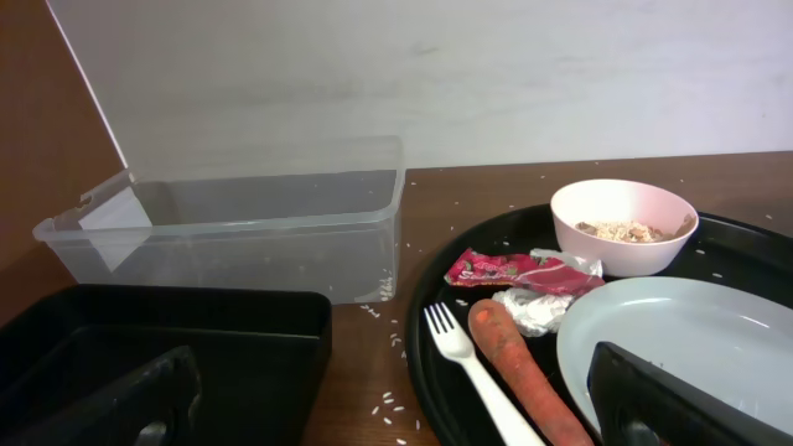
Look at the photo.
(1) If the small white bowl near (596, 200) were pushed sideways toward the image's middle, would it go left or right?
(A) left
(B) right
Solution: (A)
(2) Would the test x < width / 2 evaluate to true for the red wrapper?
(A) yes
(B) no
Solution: (B)
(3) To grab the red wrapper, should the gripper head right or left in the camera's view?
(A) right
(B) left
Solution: (A)
